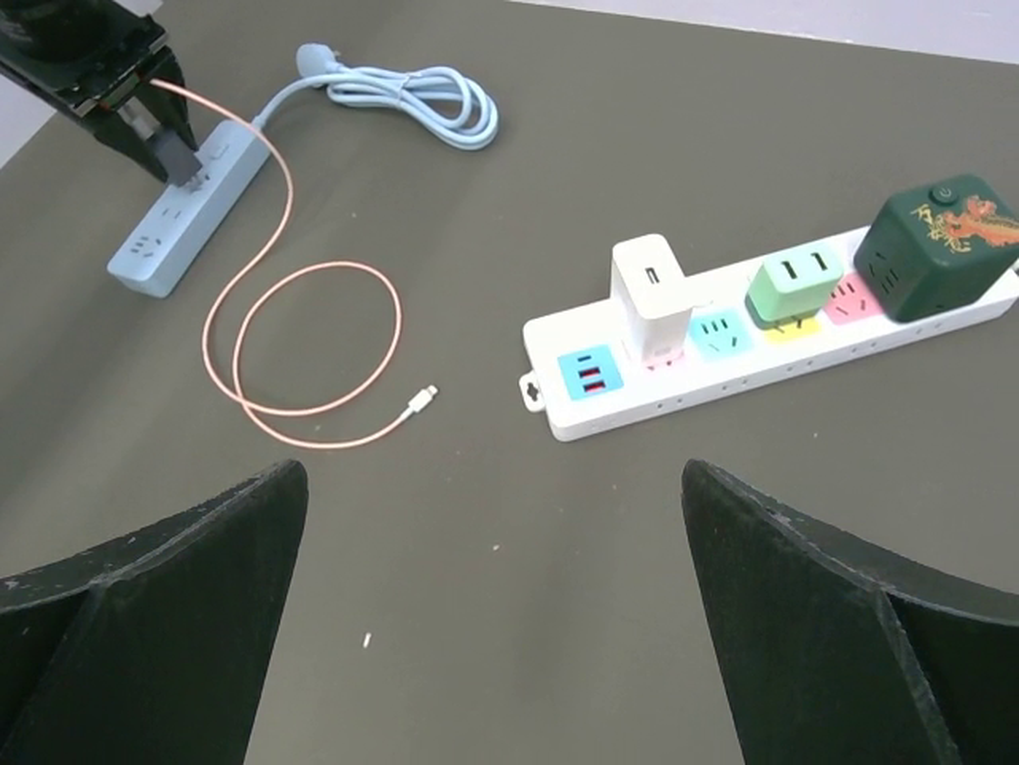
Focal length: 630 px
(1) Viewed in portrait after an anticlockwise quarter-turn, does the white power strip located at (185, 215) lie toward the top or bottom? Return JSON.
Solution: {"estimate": "bottom"}
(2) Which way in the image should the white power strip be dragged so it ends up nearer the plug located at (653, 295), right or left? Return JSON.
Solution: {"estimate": "right"}
